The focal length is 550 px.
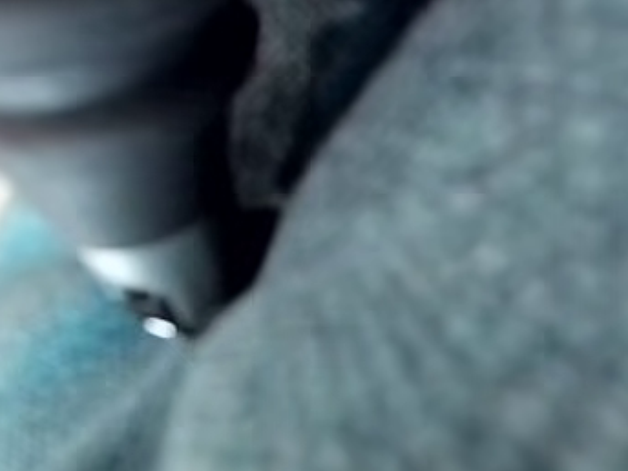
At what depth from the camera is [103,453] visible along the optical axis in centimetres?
7.8

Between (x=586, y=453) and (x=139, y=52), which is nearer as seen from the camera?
(x=586, y=453)

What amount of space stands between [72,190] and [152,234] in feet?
0.048

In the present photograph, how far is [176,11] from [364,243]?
0.128 ft

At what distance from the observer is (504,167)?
57 millimetres

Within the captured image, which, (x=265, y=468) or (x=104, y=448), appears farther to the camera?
(x=104, y=448)

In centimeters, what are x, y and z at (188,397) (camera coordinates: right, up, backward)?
(-1.7, -2.1, -7.4)

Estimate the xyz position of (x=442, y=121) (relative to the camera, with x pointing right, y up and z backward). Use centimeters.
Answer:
(1.5, 1.3, -6.3)

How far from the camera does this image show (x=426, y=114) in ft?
0.217

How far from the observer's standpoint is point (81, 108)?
0.075m

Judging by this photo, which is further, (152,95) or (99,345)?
(99,345)

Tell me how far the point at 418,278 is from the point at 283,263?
0.105 feet

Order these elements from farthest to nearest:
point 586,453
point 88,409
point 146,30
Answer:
point 88,409 → point 146,30 → point 586,453

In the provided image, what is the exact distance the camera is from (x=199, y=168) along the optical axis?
86 mm

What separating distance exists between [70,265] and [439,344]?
77mm

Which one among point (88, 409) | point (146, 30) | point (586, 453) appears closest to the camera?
point (586, 453)

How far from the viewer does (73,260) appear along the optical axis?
0.104 m

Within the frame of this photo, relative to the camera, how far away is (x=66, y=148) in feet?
0.257

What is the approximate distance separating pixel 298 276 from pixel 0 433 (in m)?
0.063

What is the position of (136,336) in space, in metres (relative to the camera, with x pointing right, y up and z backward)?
(-0.032, -0.018, -0.101)

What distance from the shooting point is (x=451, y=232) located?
5.9cm

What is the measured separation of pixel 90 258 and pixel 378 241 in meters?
0.056

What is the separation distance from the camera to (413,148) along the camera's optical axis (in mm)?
66
